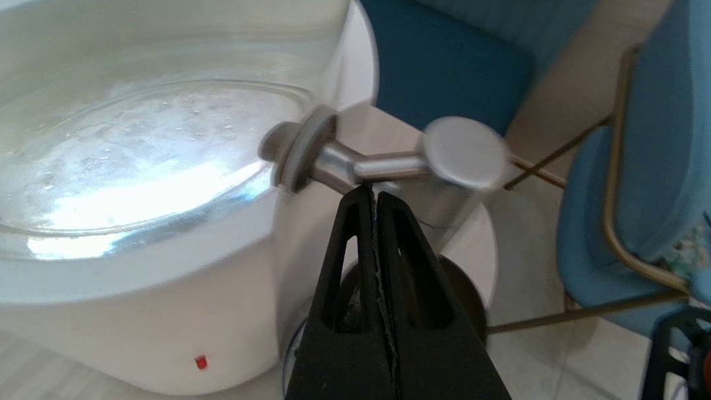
When you look at this photo, can you tell me which of the two, pixel [373, 139] or pixel [201, 229], is positioned farther away from the camera that took it?
Pixel [373, 139]
Now determine: pixel [235, 226] or pixel [662, 135], which is farther from the camera?
Pixel [662, 135]
Pixel [373, 8] is less than 200cm from camera, true?
Yes
Estimate the real-world distance between pixel [550, 237] and pixel [235, 226]. [cm] Round it.
143cm
Give the depth of pixel [526, 247] relative to the camera. [cm] Round it.
138cm
How far do you reckon pixel [373, 139] is from pixel [526, 247] (cm)? Round it.
105cm
